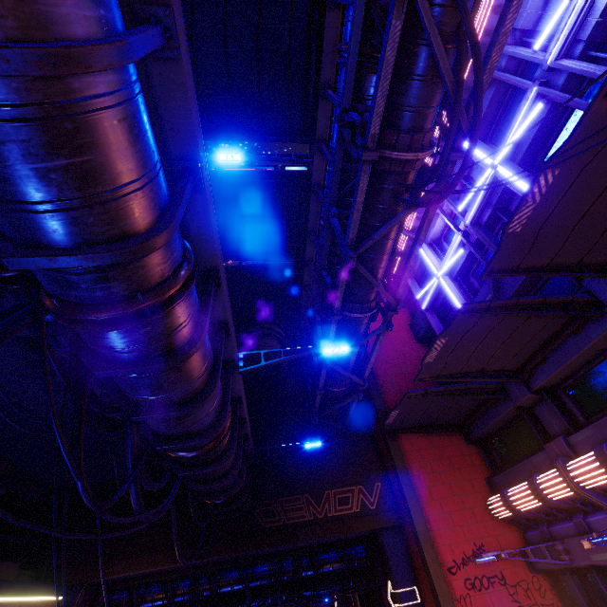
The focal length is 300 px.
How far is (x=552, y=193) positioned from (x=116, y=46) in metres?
7.22

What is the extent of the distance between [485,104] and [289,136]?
8.46 m

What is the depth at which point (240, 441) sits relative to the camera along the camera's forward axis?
32.4 feet

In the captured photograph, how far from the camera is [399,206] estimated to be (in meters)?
7.42

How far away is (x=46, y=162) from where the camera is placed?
243cm

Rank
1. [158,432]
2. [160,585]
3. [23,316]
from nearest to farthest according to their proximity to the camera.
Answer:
[23,316] < [158,432] < [160,585]

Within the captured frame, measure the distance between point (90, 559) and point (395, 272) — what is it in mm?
21206

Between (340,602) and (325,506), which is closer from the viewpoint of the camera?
(325,506)

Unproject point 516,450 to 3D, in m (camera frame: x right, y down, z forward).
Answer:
(8.98, 6.22, 12.80)

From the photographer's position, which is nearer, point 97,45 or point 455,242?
point 97,45

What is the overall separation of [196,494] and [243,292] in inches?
343

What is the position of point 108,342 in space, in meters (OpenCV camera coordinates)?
(-2.60, 0.53, 4.05)

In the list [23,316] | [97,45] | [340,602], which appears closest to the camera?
[97,45]

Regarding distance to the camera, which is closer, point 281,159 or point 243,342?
point 281,159

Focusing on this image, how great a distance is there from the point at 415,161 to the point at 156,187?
553 centimetres

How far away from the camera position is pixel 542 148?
10562 mm

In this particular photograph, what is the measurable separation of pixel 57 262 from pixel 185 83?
249 cm

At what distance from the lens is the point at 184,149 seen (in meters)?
4.08

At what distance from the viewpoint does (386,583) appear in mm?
14156

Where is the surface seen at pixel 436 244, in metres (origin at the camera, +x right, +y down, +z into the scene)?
(7.44, -3.31, 16.95)

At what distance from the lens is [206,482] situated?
904 cm

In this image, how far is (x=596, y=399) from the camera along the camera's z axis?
31.4 feet

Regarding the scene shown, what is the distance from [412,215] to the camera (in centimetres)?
1766
